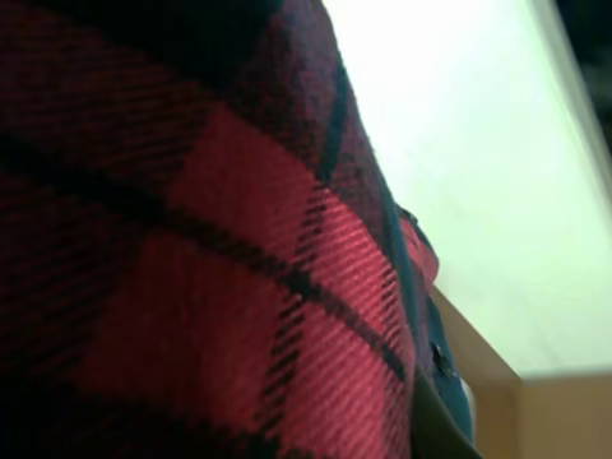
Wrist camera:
Report the depth difference of the spot at column 460, row 351 with respect to the spot at column 497, row 111.
(A) 587 millimeters (B) 240 millimeters (C) 376 millimeters
(C) 376 millimeters
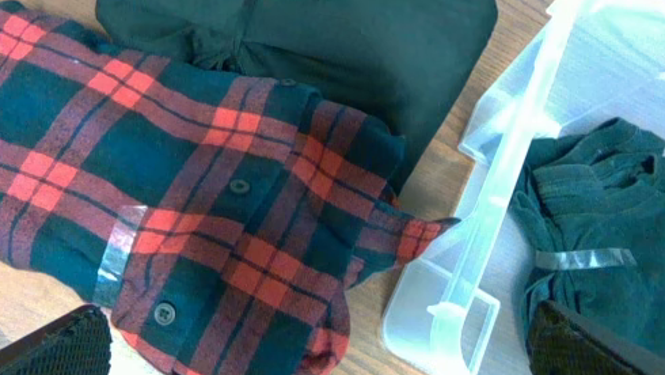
Report the depth difference of the spot at column 569, row 288 with respect to the spot at column 257, row 90.
(A) 55 millimeters (B) 34 millimeters
(A) 55 millimeters
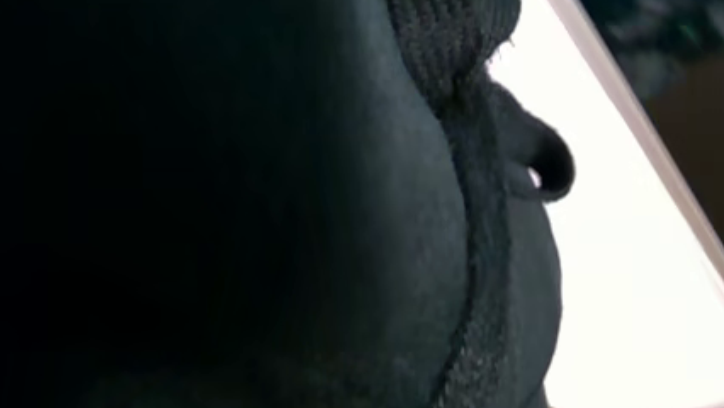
Report the depth difference of the spot at column 622, row 315 with respect to the spot at column 566, row 77.
(A) 390 millimeters (B) 114 millimeters (C) 259 millimeters (D) 172 millimeters
(C) 259 millimeters
